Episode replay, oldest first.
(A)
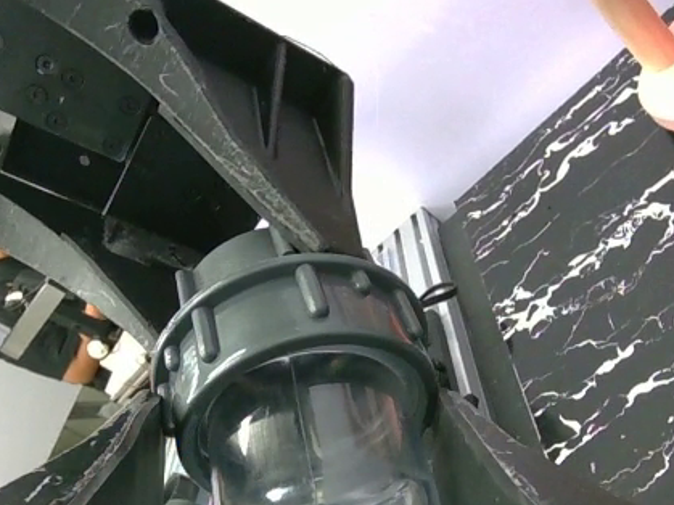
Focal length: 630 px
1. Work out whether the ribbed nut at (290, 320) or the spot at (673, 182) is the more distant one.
the spot at (673, 182)
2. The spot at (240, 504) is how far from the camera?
0.120 m
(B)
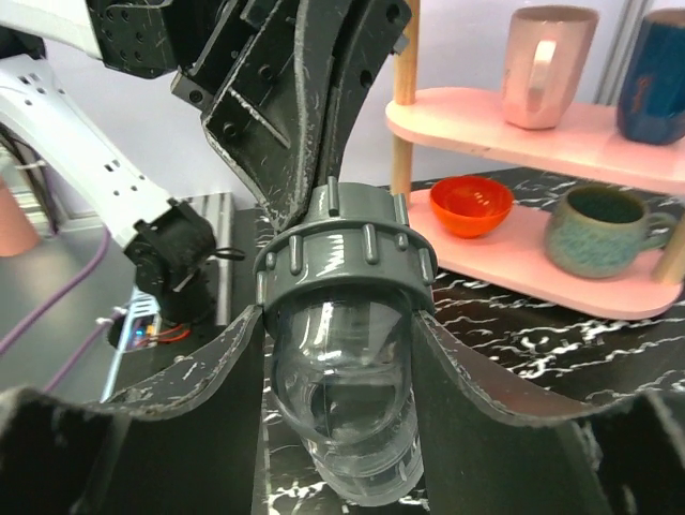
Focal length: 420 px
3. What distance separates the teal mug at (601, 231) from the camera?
0.465 m
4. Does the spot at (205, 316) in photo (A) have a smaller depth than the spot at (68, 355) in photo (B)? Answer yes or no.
yes
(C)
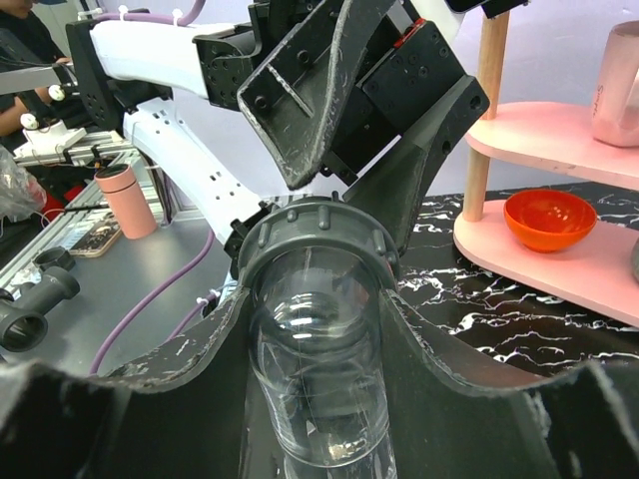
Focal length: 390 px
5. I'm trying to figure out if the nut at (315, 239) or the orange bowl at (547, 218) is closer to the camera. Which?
the nut
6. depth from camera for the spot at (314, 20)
0.182 m
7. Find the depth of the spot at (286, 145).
0.163 m
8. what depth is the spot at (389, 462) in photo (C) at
0.164 m
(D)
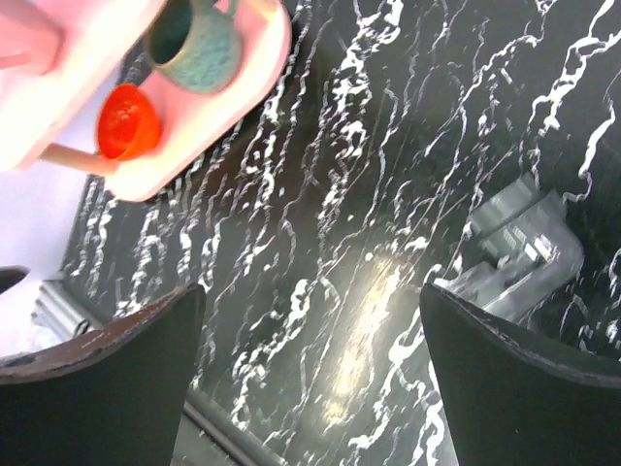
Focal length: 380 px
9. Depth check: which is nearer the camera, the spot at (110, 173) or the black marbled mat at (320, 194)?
the black marbled mat at (320, 194)
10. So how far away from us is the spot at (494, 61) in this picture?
0.358 m
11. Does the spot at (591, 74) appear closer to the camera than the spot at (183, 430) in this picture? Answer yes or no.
yes
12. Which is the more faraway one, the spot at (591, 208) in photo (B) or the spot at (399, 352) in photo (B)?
the spot at (591, 208) in photo (B)
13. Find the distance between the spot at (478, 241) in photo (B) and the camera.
0.586 m
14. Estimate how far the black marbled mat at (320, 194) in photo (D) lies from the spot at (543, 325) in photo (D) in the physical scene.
0.256 m
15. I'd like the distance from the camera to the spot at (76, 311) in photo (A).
1.408 m
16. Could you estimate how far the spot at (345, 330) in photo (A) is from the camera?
0.120 m
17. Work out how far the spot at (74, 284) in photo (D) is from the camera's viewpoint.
0.701 m
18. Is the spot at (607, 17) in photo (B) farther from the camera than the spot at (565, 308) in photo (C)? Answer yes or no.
yes
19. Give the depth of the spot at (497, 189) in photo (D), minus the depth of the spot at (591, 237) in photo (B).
-0.127 m
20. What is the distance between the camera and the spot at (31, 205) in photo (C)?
2.169 m
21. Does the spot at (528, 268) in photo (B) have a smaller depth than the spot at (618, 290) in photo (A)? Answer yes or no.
no
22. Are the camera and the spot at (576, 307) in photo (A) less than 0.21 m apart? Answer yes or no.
no
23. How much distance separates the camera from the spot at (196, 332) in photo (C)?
0.097 m
